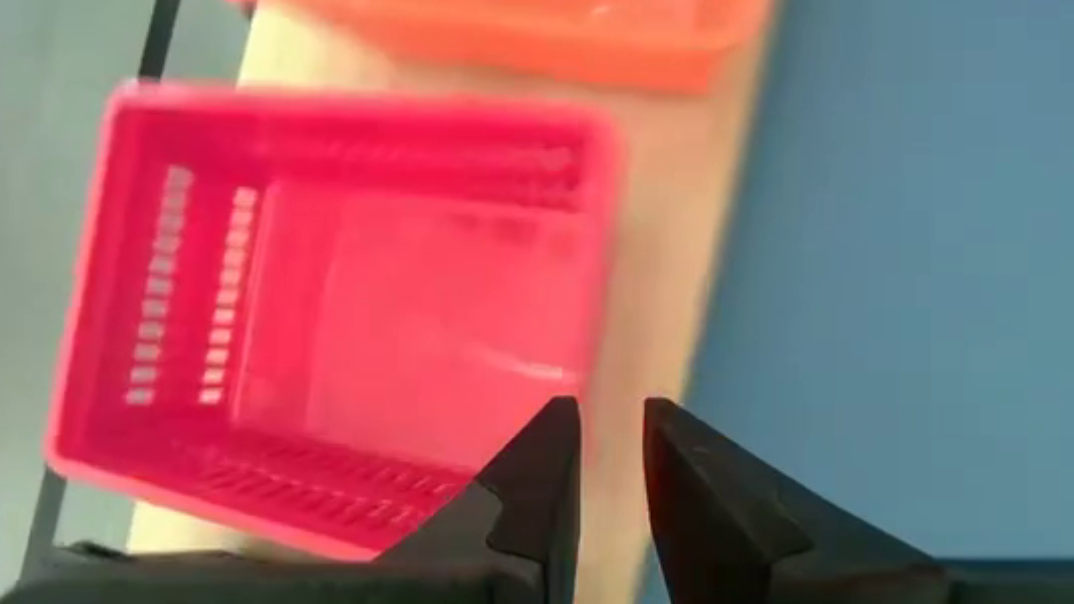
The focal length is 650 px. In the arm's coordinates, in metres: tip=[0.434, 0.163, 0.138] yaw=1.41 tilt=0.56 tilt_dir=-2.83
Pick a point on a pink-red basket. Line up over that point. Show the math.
Pink-red basket: at (338, 316)
Spot straight below the gripper: (681, 425)
Error right in the image ~ -0.113 m
Error up in the image ~ 0.037 m
Image right, in the arm's axes = (cos(yaw), sin(yaw)) = (cos(1.41), sin(1.41)) = (0.160, 0.987)
Image up, in the arm's axes = (-sin(yaw), cos(yaw)) = (-0.987, 0.160)
Move = error right * image right + error up * image up = -0.113 * (0.160, 0.987) + 0.037 * (-0.987, 0.160) = (-0.055, -0.106) m
New position = tip + move = (0.434, 0.163) + (-0.055, -0.106) = (0.379, 0.057) m
Length of the move = sqrt((-0.055)**2 + (-0.106)**2) = 0.119 m
Lined up already (within 0.02 m)? 0.119 >= 0.02, so no
